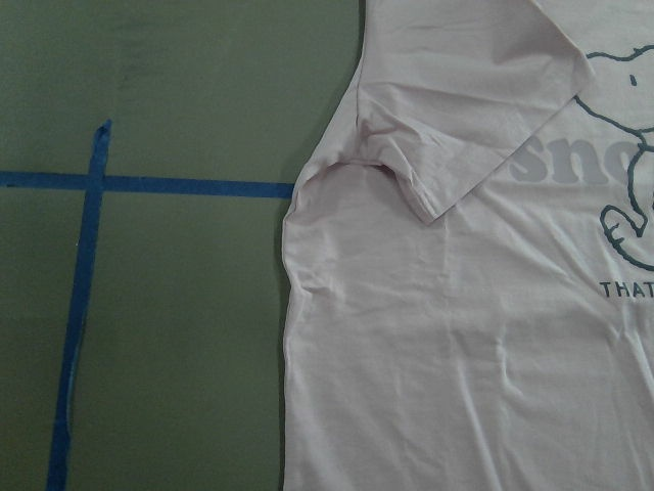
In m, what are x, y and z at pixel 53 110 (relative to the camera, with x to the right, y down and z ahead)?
(-0.169, -0.085, 0.292)

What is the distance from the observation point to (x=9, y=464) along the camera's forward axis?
0.25 metres

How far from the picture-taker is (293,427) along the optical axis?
265 millimetres

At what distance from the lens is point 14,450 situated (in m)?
0.25

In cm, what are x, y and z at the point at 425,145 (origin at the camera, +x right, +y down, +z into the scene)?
(6.4, -6.7, 30.9)

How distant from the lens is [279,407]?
0.875 ft

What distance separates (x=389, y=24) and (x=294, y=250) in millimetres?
174

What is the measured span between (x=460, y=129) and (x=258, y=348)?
19.1cm

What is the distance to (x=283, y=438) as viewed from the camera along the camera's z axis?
0.864 ft

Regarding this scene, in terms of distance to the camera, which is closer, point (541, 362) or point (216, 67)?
point (541, 362)

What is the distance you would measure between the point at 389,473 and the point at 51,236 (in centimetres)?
23.5

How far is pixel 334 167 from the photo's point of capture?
30.1 centimetres

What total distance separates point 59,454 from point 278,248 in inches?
6.34

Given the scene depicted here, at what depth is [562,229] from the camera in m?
0.30

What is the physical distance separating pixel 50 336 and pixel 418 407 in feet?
0.69

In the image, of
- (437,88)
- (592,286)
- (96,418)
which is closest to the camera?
(96,418)

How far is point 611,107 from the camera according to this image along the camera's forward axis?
330 mm

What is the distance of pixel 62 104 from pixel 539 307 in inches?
12.60

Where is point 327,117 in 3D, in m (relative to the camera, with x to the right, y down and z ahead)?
(0.000, -0.085, 0.309)

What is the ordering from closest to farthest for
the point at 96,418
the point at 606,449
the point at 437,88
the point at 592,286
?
the point at 96,418 → the point at 606,449 → the point at 592,286 → the point at 437,88

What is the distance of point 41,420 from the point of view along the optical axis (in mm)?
253

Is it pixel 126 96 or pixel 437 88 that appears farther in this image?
pixel 437 88
